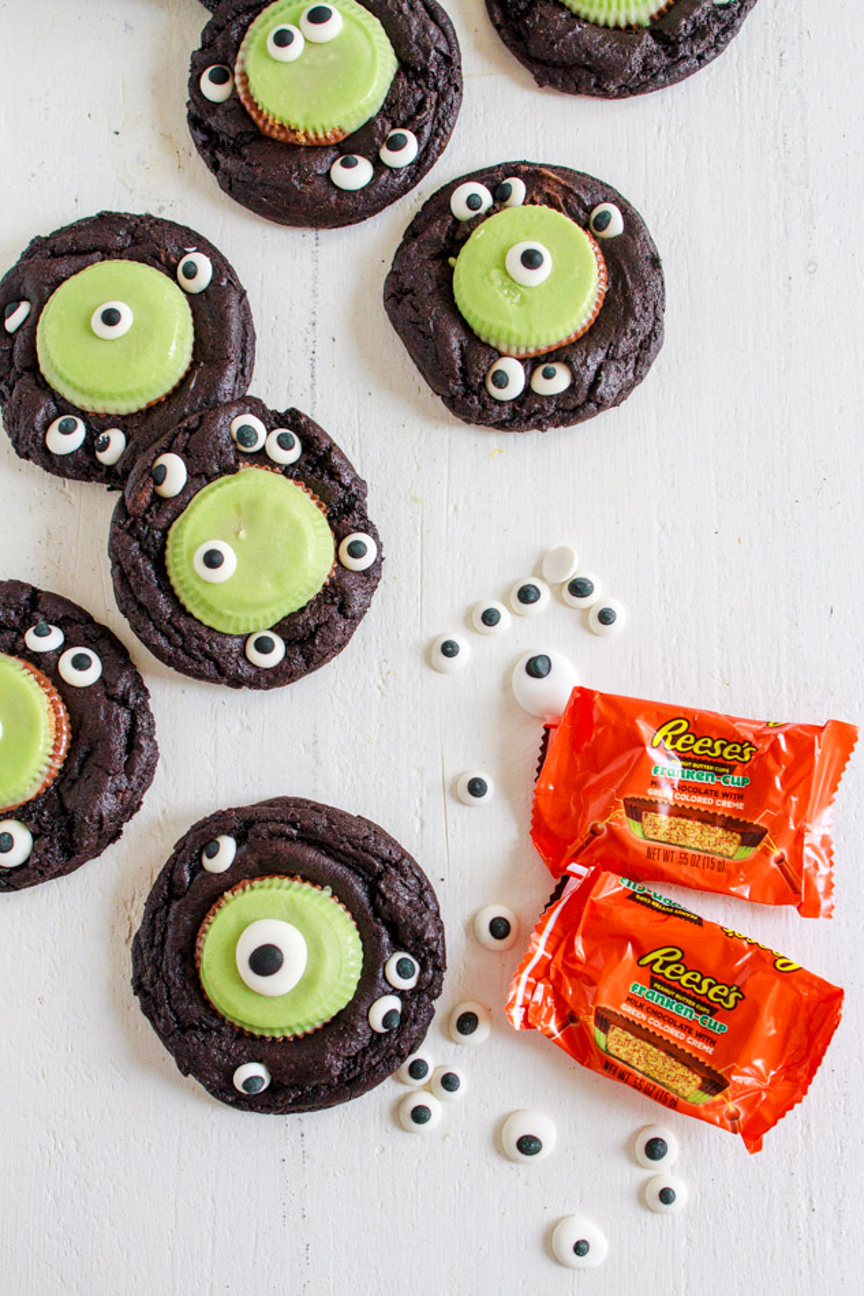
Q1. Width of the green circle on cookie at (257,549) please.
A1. 1.5 inches or so.

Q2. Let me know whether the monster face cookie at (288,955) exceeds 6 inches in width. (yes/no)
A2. no

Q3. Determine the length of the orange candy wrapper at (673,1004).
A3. 2.8 inches, roughly.

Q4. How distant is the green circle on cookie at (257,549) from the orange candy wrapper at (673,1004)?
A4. Around 5.5 inches.

